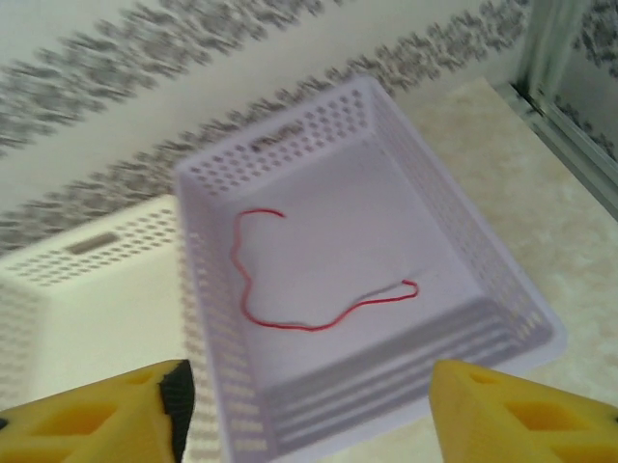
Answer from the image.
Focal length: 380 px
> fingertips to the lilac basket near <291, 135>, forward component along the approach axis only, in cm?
I'd say 39.2 centimeters.
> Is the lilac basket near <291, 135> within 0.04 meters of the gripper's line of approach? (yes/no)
yes
